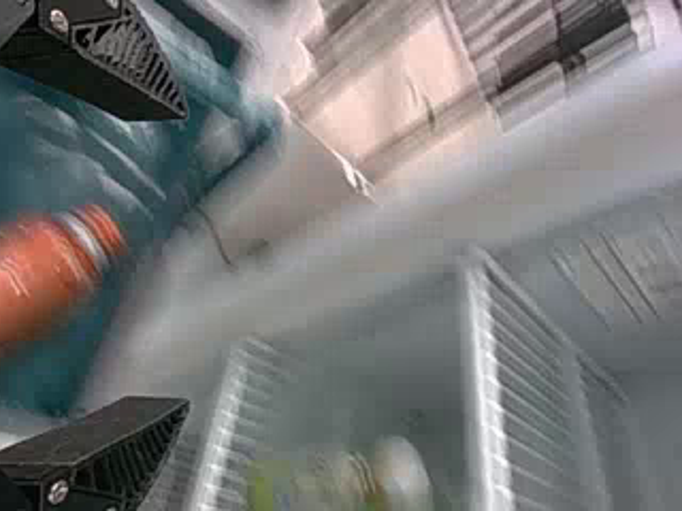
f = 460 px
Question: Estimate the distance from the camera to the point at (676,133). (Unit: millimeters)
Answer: Roughly 266 mm

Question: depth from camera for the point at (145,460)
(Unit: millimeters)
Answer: Roughly 150 mm

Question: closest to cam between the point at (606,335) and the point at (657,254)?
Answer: The point at (657,254)

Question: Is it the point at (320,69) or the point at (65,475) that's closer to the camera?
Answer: The point at (65,475)

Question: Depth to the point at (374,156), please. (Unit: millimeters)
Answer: Roughly 1459 mm

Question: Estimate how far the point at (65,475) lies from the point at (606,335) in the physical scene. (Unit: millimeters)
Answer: Roughly 470 mm

